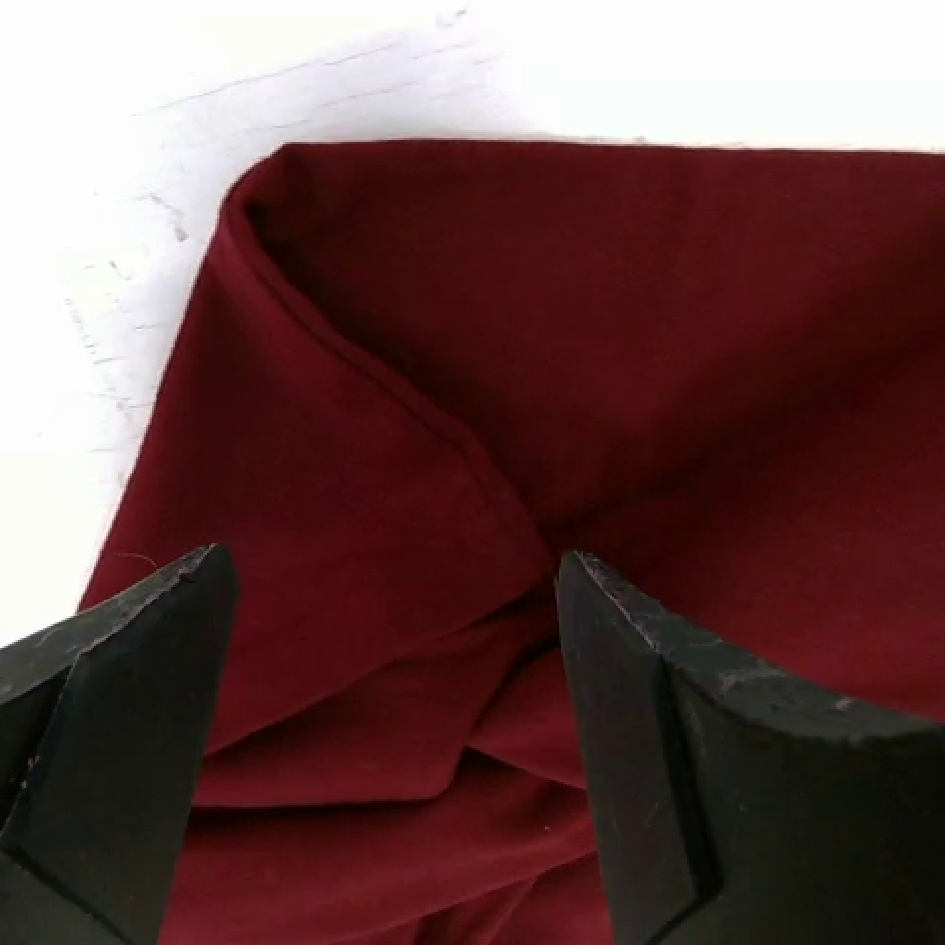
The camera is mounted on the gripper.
Would the gripper still be short of the maroon cloth at pixel (760, 378) after advancing 6 cm in the direction it points? True or false? False
I need to line up with the maroon cloth at pixel (760, 378). How far sideways, in centimeters? Leave out the unit. Positive means right. 7.4
